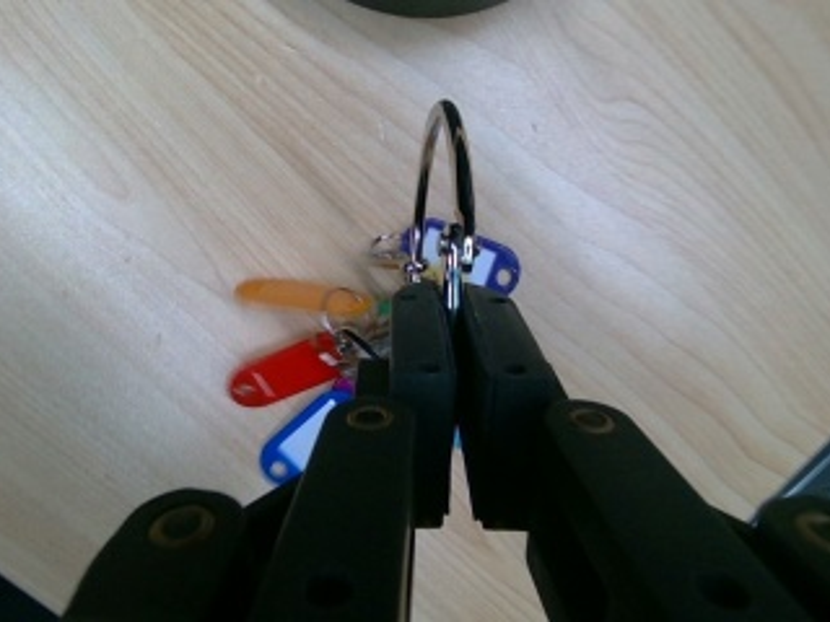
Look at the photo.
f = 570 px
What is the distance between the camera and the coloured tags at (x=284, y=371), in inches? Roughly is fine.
8
